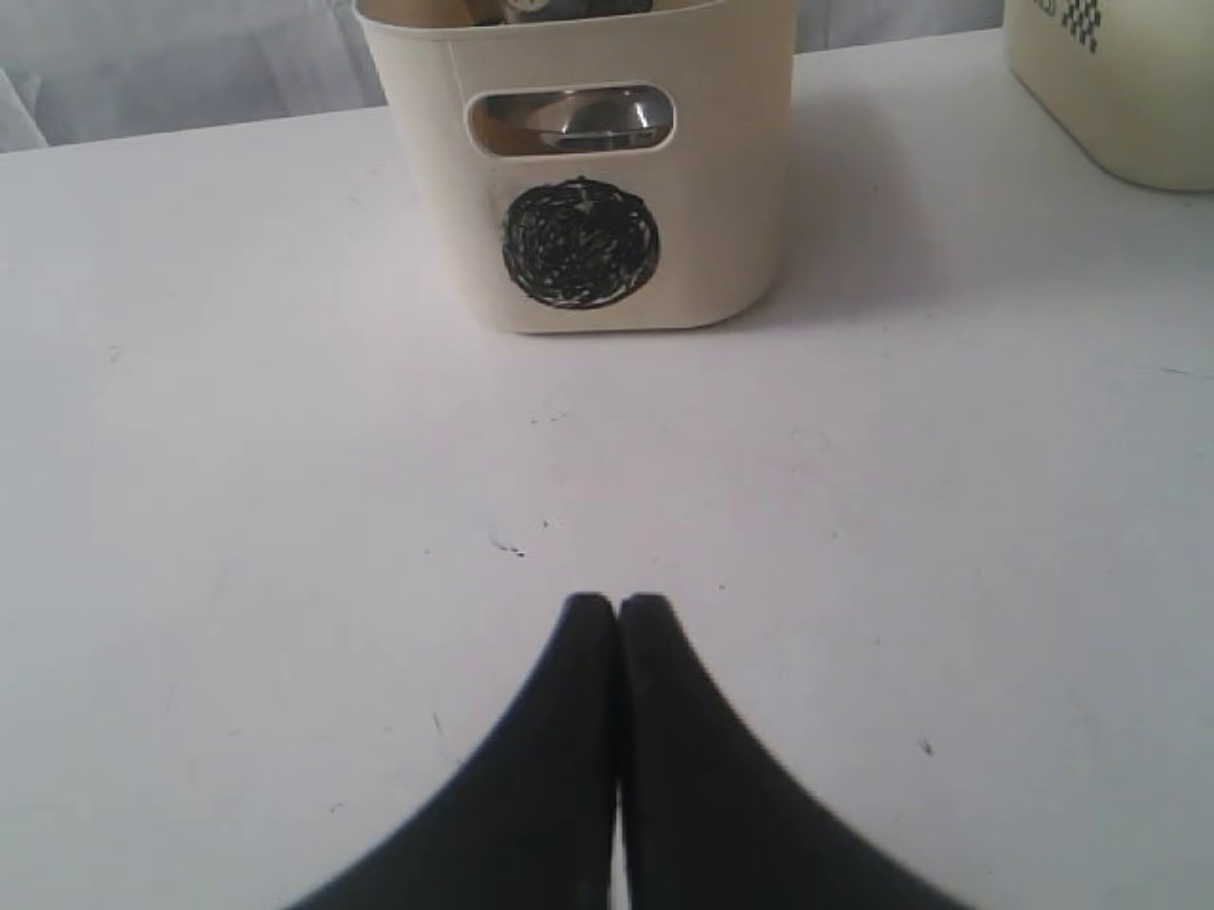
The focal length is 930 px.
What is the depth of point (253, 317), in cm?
48.0
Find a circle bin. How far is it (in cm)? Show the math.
Location: (600, 160)
Edges: (412, 165), (784, 165)
Size in pixels = 784 - 412 = 372 px
True size ~ 15.4 cm
Depth = focal length * true size / size in pixels = 930 * 15.4 / 372 = 38.5 cm
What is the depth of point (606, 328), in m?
0.424
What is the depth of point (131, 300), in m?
0.507
